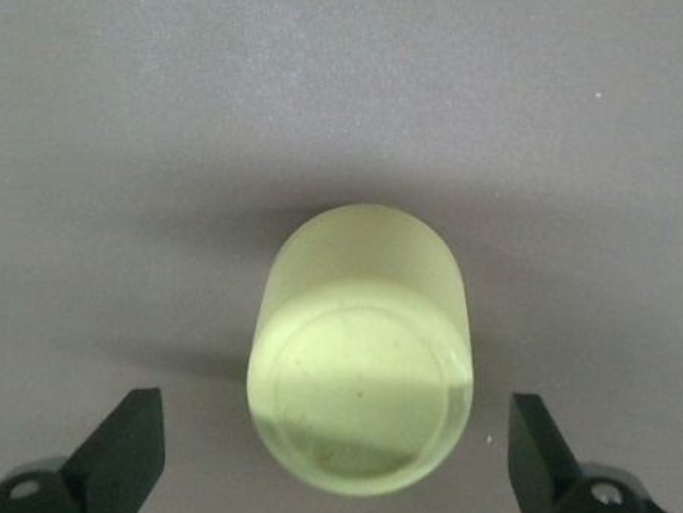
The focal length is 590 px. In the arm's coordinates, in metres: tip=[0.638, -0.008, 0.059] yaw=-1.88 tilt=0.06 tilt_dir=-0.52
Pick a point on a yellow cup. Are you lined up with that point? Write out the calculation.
Yellow cup: pixel (362, 351)
Spot straight below the gripper: (341, 408)
Gap right in the image ≈ 0.006 m
Gap up in the image ≈ 0.024 m
Image right, in the arm's axes = (cos(yaw), sin(yaw)) = (cos(-1.88), sin(-1.88)) = (-0.304, -0.953)
Image up, in the arm's axes = (-sin(yaw), cos(yaw)) = (0.953, -0.304)
Move = gap right × image right + gap up × image up = 0.006 × (-0.304, -0.953) + 0.024 × (0.953, -0.304) = (0.021, -0.013) m
Goal = tip + move = (0.638, -0.008) + (0.021, -0.013) = (0.659, -0.021) m
Length of the move = √(0.021² + (-0.013)²) = 0.025 m
Lined up (within 0.02 m)? 0.025 ≥ 0.02, so no
